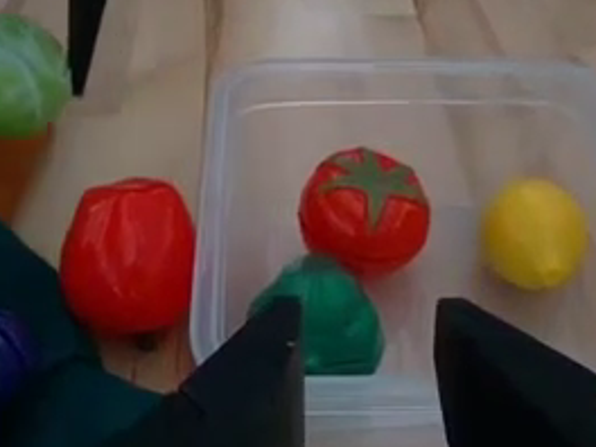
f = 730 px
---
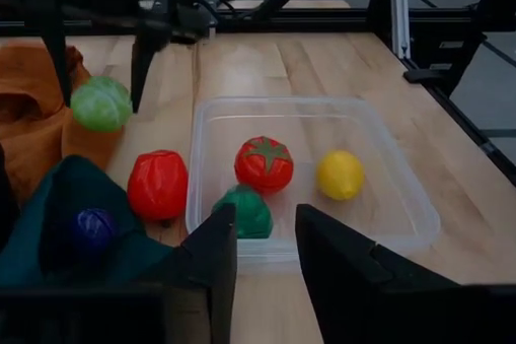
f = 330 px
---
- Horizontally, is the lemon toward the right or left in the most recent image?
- right
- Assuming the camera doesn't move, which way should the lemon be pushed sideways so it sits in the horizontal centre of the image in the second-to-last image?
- left
